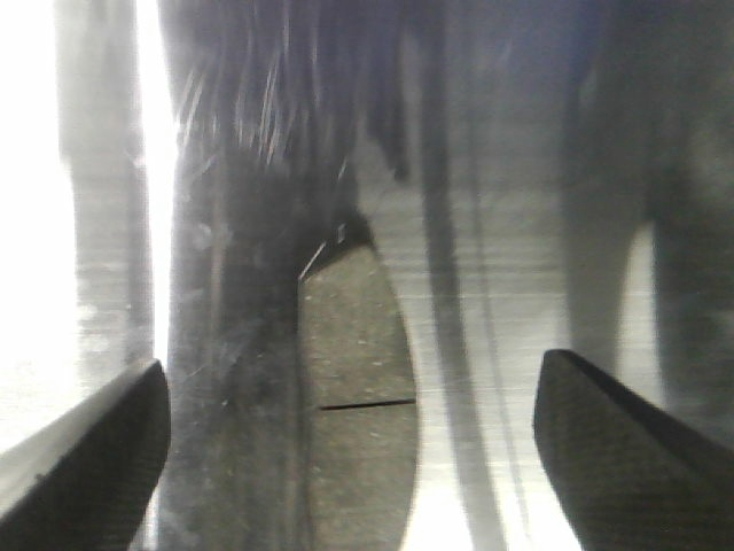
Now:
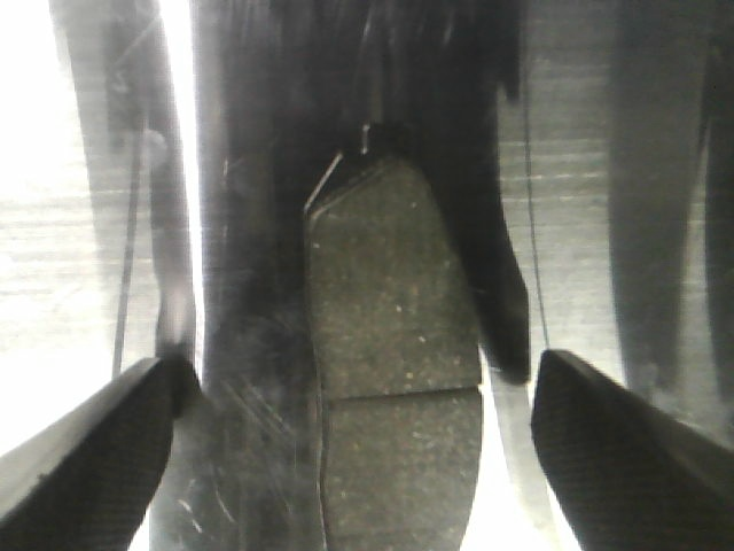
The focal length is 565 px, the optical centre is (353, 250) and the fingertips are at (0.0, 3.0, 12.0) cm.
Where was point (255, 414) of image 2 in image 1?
[257, 427]
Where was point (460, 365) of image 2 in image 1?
[403, 383]
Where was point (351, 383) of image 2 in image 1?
[329, 395]
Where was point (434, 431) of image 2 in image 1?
[386, 431]
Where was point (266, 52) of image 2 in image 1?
[280, 180]
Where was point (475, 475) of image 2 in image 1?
[414, 467]
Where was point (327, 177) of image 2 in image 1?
[316, 256]
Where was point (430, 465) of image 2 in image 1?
[384, 458]
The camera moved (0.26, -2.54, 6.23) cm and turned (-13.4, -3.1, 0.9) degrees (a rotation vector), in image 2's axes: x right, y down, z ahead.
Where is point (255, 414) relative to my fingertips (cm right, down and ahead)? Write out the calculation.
Match in image 1: (257, 427)
Lens distortion: small
Corrected for the turn = (257, 427) rotated by (13.4, 3.1, -0.9) degrees = (293, 290)
Disparity in y = 290 − 414 = -124 px
Pixels from centre = 290 − 250 = 40 px
Depth = (focal length × move down − pixels from centre × move ahead) ÷ disparity = (565 × (-2.54) − 40 × 6.23) ÷ (-124) = (-1435.1 − 249.2) ÷ (-124) = -1684.3 ÷ (-124) = 13.6 cm
Right of the camera = (x − centre x) × depth ÷ focal length = (255 − 353) × 13.6 ÷ 565 = -2.4 cm
Down from the camera = (y − centre y) × depth ÷ focal length = (414 − 250) × 13.6 ÷ 565 = 3.9 cm
From the fingertips = (right, down, depth) − fingertips = (-2.4, 3.9, 13.6) − (0.0, 3.0, 12.0) = (-2.4, 0.9, 1.6) cm
If I closed now, would that point be between the fingertips? maybe
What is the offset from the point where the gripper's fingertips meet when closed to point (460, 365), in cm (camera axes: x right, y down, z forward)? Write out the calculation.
Match in image 1: (403, 383)
Lens distortion: small
Corrected for the turn = (403, 383) rotated by (13.4, 3.1, -0.9) degrees = (433, 248)
Disparity in y = 248 − 365 = -117 px
Pixels from centre = 248 − 250 = -2 px
Depth = (focal length × move down − pixels from centre × move ahead) ÷ disparity = (565 × (-2.54) − (-2) × 6.23) ÷ (-117) = (-1435.1 − (-12.46)) ÷ (-117) = -1422.64 ÷ (-117) = 12.2 cm
Right of the camera = (x − centre x) × depth ÷ focal length = (460 − 353) × 12.2 ÷ 565 = 2.3 cm
Down from the camera = (y − centre y) × depth ÷ focal length = (365 − 250) × 12.2 ÷ 565 = 2.5 cm
From the fingertips = (right, down, depth) − fingertips = (2.3, 2.5, 12.2) − (0.0, 3.0, 12.0) = (2.3, -0.5, 0.2) cm
If I closed now, would that point be between the fingertips? maybe
